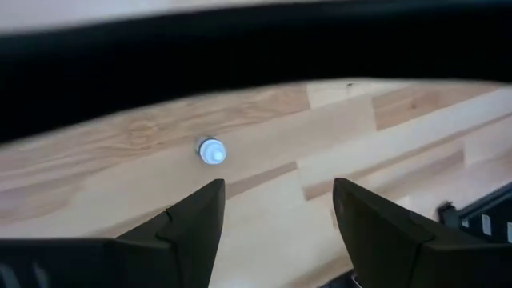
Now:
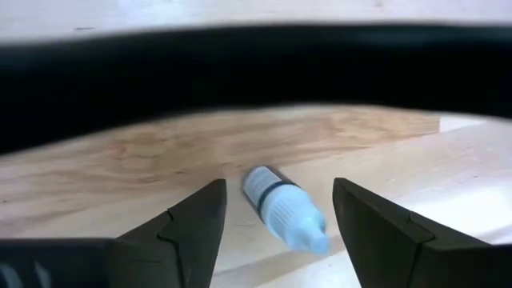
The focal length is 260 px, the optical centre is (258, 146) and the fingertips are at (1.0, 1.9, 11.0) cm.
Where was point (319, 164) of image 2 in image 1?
[236, 135]
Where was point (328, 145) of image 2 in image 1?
[239, 122]
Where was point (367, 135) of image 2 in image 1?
[262, 115]
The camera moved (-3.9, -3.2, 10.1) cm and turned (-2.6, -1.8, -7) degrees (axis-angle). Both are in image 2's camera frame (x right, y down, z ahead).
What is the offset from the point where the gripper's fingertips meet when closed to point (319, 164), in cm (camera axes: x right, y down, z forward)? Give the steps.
Match in image 1: (236, 135)
Lens distortion: small
With the camera's turn undone = (236, 135) rotated by (2.6, 1.8, 7) degrees = (246, 121)
Parallax in x = 246 - 319 = -73 px
Pixels from centre = 246 - 258 = -12 px
Depth = (focal length * move right - pixels from centre * move ahead) / parallax = (260 * (-3.9) - (-12) * 10.1) / (-73) = (-1014 - (-121.2)) / (-73) = -892.8 / (-73) = 12.2 cm
Right of the camera = (x - centre x) * depth / focal length = (319 - 258) * 12.2 / 260 = 2.9 cm
Down from the camera = (y - centre y) * depth / focal length = (164 - 146) * 12.2 / 260 = 0.8 cm
From the fingertips = (right, down, depth) - fingertips = (2.9, 0.8, 12.2) - (1.0, 1.9, 11.0) = (1.9, -1.1, 1.2) cm
If I closed now, would that point be between the fingertips? no
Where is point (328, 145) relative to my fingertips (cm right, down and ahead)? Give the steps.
Match in image 1: (239, 122)
Lens distortion: small
With the camera's turn undone = (239, 122) rotated by (2.6, 1.8, 7) degrees = (251, 108)
Parallax in x = 251 - 328 = -77 px
Pixels from centre = 251 - 258 = -7 px
Depth = (focal length * move right - pixels from centre * move ahead) / parallax = (260 * (-3.9) - (-7) * 10.1) / (-77) = (-1014 - (-70.7)) / (-77) = -943.3 / (-77) = 12.3 cm
Right of the camera = (x - centre x) * depth / focal length = (328 - 258) * 12.3 / 260 = 3.3 cm
Down from the camera = (y - centre y) * depth / focal length = (145 - 146) * 12.3 / 260 = 0.0 cm
From the fingertips = (right, down, depth) - fingertips = (3.3, 0.0, 12.3) - (1.0, 1.9, 11.0) = (2.3, -1.9, 1.3) cm
If I closed now, would that point be between the fingertips? no
